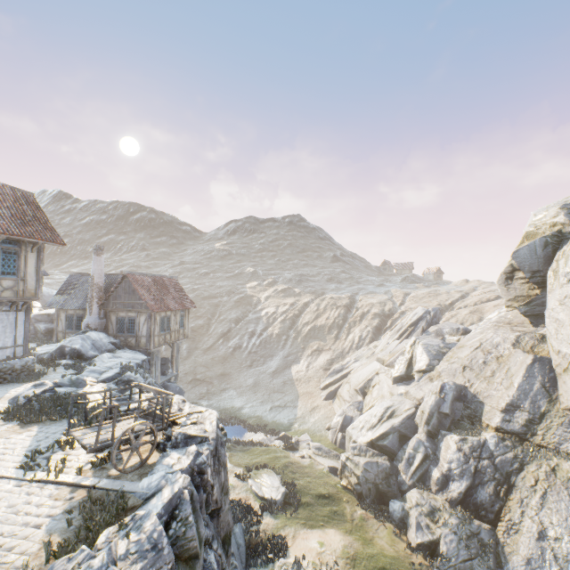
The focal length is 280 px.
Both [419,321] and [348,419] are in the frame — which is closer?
[348,419]

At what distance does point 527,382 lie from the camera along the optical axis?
1709 cm

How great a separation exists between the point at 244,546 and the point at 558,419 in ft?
56.7

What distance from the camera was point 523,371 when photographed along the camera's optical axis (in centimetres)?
1755

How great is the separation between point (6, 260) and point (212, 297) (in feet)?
174

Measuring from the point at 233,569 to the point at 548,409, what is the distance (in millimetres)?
17769

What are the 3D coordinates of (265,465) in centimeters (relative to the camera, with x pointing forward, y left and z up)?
(2033, 137, -1286)

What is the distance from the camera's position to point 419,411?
21234 mm

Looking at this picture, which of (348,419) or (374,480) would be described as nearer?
(374,480)

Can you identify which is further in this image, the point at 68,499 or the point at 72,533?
the point at 68,499

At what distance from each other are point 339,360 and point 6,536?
39879 mm

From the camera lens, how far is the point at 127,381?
1420 centimetres

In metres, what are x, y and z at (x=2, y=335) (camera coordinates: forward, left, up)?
(13.80, 13.69, -2.44)

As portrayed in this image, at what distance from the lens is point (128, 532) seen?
16.6 feet

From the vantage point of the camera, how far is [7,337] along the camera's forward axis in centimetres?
1402

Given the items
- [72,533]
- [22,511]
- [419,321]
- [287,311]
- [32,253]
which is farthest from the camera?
[287,311]

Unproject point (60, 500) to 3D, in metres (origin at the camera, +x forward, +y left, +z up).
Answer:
(6.15, 4.85, -4.66)

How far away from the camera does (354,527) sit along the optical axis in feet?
51.1

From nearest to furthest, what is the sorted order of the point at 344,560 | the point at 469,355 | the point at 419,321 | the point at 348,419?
the point at 344,560 → the point at 469,355 → the point at 348,419 → the point at 419,321

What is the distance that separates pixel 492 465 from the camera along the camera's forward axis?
15.9 m

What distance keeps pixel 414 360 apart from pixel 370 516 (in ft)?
45.8

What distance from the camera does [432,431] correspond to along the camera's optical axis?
19.6 m

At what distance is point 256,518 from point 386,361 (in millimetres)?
21603
